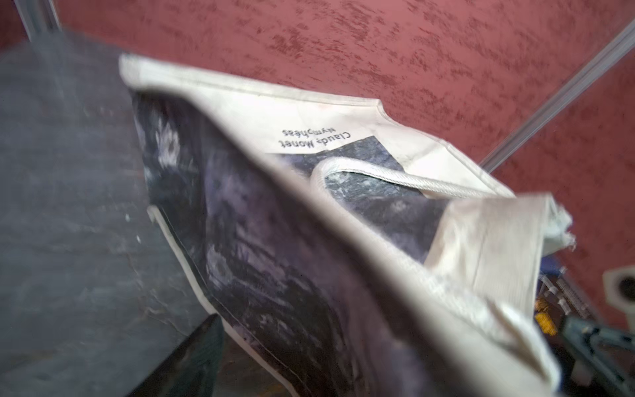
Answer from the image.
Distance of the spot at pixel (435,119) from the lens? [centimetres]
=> 65.9
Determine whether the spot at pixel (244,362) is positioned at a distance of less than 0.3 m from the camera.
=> Yes
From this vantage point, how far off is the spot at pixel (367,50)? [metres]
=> 0.508
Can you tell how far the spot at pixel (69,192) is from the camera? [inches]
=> 9.3
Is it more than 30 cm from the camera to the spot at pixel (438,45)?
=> Yes
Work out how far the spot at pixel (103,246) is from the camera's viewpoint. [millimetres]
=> 217
